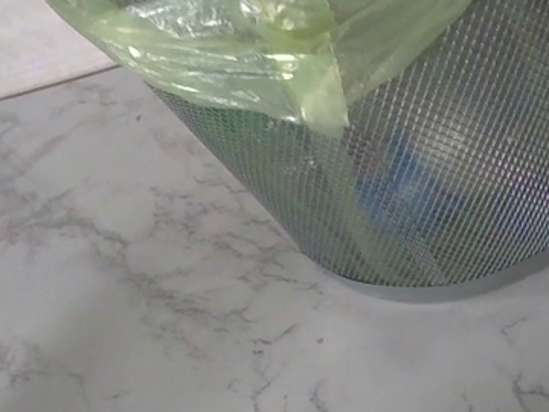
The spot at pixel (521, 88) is 11.9 cm above the floor.
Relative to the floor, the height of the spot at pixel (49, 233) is 0.0 cm.
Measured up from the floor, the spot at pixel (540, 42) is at 13.3 cm.
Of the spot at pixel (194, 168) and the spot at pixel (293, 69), the spot at pixel (293, 69) is higher.
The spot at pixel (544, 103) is 10.6 cm above the floor.
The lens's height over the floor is 26.6 cm.
